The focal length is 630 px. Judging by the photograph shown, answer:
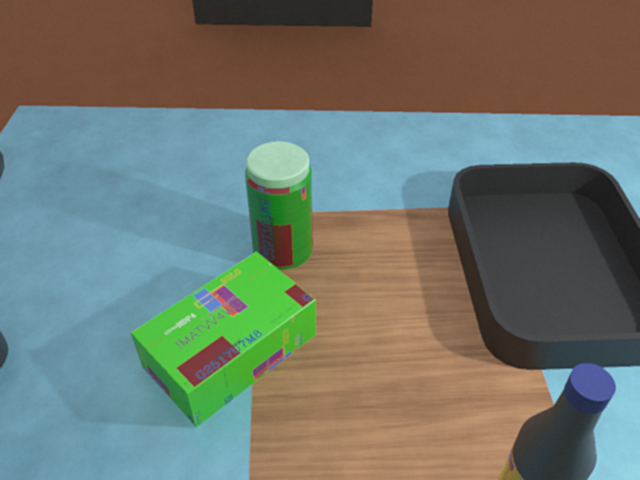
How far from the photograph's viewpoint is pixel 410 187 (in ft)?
3.082

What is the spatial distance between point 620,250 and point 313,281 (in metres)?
0.412

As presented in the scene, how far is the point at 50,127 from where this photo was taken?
41.33 inches

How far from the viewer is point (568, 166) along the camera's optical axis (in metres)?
0.890

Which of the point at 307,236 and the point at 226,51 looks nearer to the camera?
the point at 307,236

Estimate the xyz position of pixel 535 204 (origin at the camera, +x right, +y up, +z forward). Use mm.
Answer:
(310, 51, 907)

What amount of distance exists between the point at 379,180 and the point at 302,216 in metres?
0.228

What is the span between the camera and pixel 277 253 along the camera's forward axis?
31.12 inches

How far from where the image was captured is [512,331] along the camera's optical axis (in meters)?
0.683

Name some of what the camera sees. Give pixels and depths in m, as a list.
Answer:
- bottle (563, 431): 0.458 m
- box (225, 336): 0.663 m

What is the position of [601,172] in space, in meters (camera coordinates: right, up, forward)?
(0.392, 0.094, 0.879)

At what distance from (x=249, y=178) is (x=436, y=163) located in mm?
362

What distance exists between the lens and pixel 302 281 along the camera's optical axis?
80.6 centimetres

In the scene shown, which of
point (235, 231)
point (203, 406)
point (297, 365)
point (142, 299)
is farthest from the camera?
point (235, 231)

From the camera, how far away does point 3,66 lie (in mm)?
2683

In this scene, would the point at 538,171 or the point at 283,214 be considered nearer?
the point at 283,214

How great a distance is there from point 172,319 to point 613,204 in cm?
60.5

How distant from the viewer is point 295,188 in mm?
727
